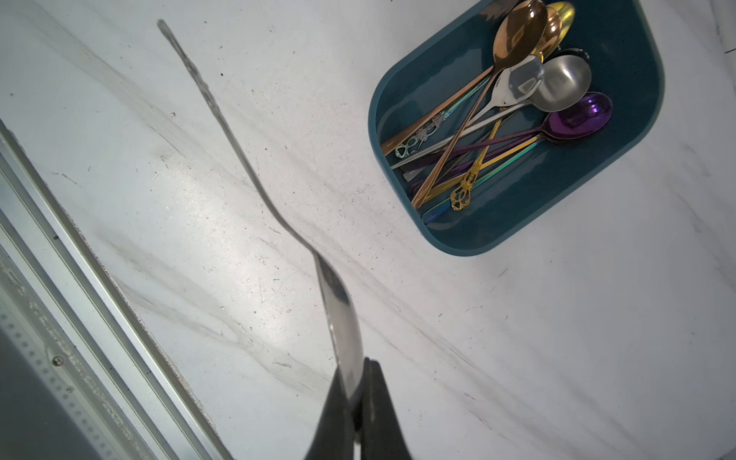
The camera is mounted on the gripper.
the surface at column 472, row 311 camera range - 0.301 meters.
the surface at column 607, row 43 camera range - 0.235 meters.
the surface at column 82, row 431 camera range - 0.278 meters.
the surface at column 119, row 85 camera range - 0.245 meters.
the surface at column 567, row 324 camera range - 0.313 meters.
